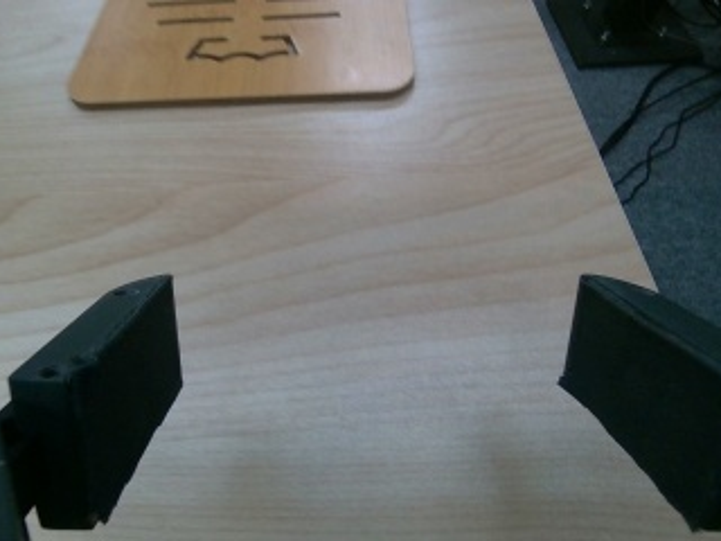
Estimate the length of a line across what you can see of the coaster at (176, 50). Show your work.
Real size ≈ 13.9 cm
Edges: (84, 52), (411, 52)
Size in the image = 411 − 84 = 327 px
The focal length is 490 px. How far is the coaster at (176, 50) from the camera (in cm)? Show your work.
Distance from the camera = focal length × real size / size in the image = 490 × 13.9 / 327 = 20.8 cm
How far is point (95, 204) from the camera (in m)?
0.168
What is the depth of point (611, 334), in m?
0.082
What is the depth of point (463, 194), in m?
0.162
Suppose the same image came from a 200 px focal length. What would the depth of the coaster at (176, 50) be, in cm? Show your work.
Distance from the camera = focal length × real size / size in the image = 200 × 13.9 / 327 = 8.5 cm
